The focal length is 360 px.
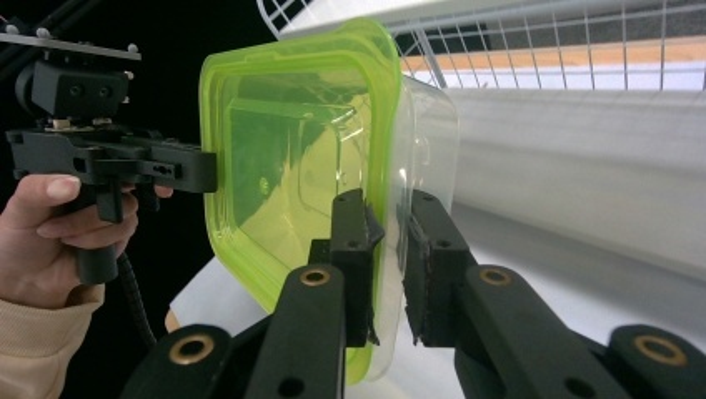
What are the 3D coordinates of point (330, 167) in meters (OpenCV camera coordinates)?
(-0.011, -0.016, 0.185)

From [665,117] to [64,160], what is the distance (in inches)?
16.42

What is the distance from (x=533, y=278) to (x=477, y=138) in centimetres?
16.6

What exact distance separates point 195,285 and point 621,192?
0.51m

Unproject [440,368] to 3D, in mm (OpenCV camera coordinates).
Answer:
(67, 129, 275)

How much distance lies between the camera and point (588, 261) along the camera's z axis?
264 mm

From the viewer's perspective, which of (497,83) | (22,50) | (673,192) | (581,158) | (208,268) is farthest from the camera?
(208,268)

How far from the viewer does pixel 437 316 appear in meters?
0.07

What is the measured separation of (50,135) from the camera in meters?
0.20

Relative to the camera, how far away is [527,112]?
0.37 metres

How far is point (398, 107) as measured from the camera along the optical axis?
9.3cm

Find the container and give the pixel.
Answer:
(292, 157)

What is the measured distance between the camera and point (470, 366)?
0.221 feet

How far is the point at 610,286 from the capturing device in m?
0.25

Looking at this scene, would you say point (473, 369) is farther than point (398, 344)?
No

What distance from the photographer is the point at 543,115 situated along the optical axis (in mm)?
353

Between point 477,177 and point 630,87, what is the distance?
15.0 cm

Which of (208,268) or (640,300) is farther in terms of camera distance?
(208,268)
